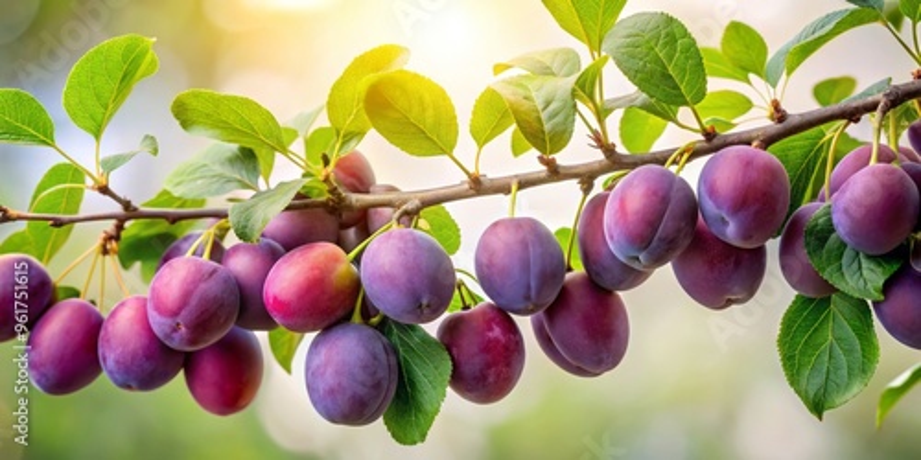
the plum stem seen at (575, 227) physical width ... 0.2 centimetres
the plum stem seen at (575, 227) → the green leaf seen at (827, 350) length ... 13.1 centimetres
the plum stem seen at (575, 227) max extent ... 4.4 centimetres
the reddish plum seen at (649, 218) depth (from camera) ... 57.1 centimetres
estimated depth of the green leaf seen at (827, 350) ... 61.6 centimetres
the reddish plum seen at (649, 218) real width ... 3.9 centimetres
